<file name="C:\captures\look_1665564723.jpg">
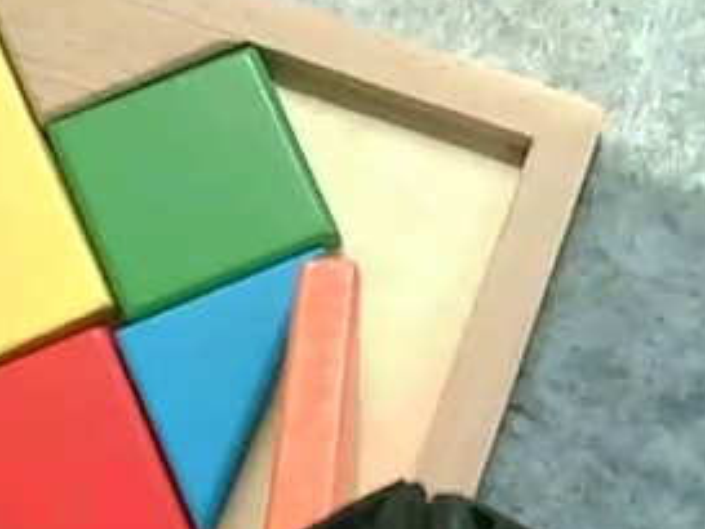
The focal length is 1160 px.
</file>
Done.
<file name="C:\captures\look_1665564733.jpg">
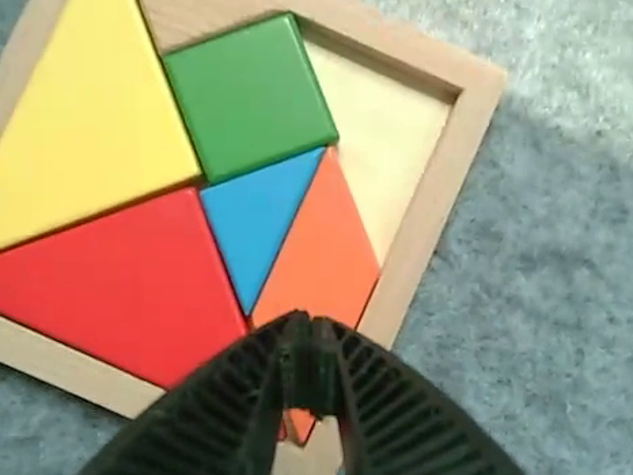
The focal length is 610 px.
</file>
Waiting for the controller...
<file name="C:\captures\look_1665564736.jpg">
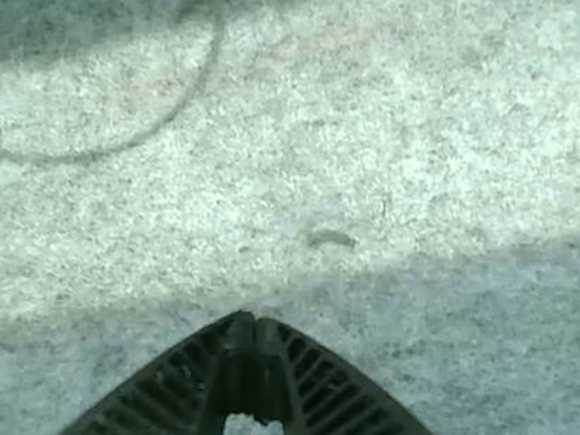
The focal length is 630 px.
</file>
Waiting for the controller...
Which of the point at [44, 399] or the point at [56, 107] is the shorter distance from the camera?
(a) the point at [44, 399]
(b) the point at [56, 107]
a
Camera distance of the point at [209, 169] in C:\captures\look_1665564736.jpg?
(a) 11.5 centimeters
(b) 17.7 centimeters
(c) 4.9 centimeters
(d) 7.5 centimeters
b
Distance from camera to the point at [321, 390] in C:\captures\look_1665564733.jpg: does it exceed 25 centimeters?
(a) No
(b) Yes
a
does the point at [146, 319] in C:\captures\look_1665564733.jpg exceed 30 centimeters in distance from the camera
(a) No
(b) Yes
a
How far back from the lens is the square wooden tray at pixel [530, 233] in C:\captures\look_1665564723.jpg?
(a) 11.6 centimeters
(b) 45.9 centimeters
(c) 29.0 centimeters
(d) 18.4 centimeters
d
